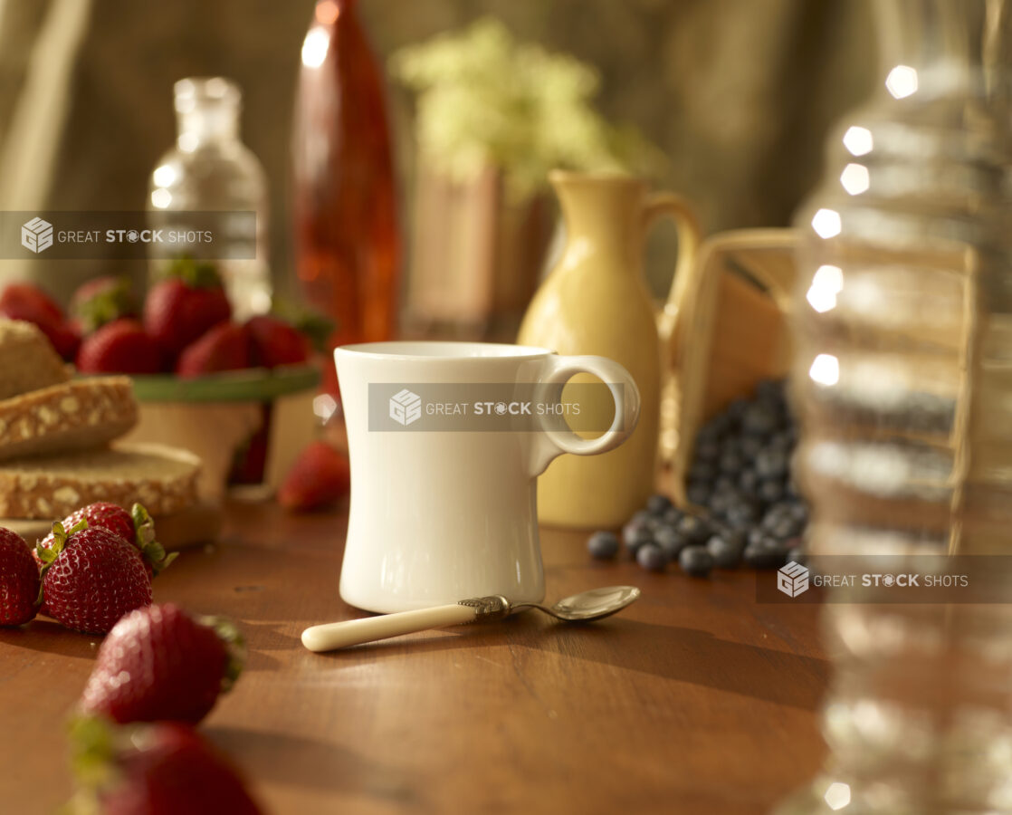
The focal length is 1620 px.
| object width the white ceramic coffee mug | 11.6 centimeters. |
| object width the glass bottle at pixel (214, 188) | 7.5 centimeters. |
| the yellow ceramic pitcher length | 16.5 centimeters. |
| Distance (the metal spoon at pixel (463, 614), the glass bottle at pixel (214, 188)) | 49.1 centimeters. |
